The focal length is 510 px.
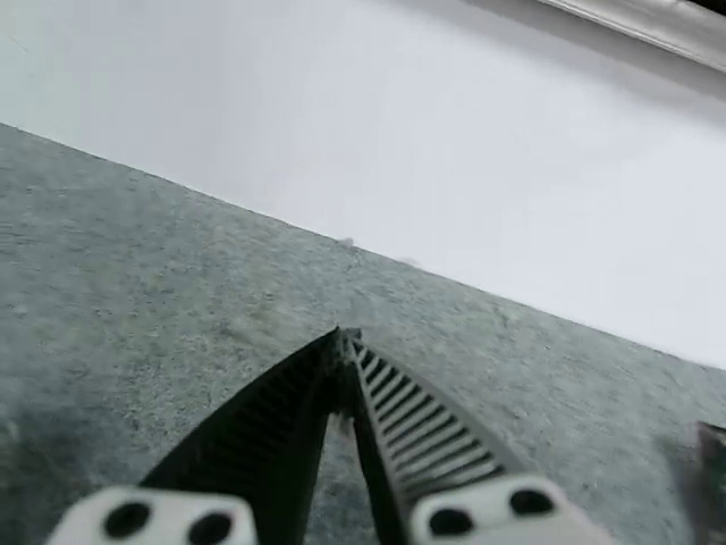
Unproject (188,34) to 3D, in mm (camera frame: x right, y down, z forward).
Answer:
(-138, -191, 409)

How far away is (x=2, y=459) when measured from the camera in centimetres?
21.3

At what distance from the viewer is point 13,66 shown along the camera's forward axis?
0.434 m

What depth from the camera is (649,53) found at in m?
0.385

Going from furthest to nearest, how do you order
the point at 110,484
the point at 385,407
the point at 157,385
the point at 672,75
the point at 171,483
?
the point at 672,75 → the point at 157,385 → the point at 110,484 → the point at 385,407 → the point at 171,483

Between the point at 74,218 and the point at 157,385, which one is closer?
the point at 157,385

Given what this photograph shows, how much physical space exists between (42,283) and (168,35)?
0.225m

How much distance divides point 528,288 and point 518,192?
97 millimetres

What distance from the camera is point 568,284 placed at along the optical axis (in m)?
0.480

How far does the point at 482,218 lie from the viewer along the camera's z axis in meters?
0.457

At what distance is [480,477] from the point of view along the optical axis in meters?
0.082

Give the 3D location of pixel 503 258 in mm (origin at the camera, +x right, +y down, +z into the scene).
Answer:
(130, -15, 474)

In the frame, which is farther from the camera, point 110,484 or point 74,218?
point 74,218

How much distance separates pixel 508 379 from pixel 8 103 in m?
0.481

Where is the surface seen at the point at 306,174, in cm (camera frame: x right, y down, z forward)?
(-4.9, -8.9, 45.3)

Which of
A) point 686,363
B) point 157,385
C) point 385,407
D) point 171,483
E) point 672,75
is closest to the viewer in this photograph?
point 171,483

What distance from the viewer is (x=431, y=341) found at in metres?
0.388

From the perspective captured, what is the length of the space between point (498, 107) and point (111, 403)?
34.5 cm

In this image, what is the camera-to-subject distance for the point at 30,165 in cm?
41.2

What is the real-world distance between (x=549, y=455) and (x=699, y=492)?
0.113 metres

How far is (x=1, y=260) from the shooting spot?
311mm

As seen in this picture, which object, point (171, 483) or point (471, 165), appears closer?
point (171, 483)

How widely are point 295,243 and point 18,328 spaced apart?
0.219m
